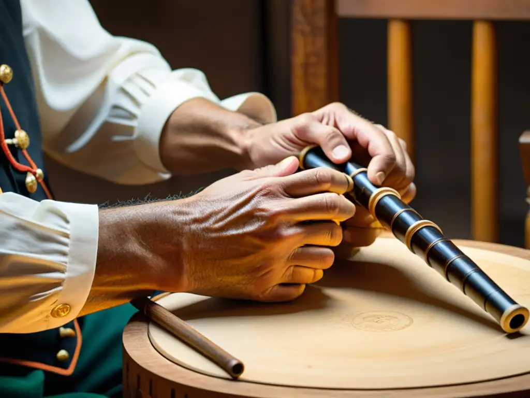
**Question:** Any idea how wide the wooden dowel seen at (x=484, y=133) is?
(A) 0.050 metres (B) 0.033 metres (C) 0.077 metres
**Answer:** B

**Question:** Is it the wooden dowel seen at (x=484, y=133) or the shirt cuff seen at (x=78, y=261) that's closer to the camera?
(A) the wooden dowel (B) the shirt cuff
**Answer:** B

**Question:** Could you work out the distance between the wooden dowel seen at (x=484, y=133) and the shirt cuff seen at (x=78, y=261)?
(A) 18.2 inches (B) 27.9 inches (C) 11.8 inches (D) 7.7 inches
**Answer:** B

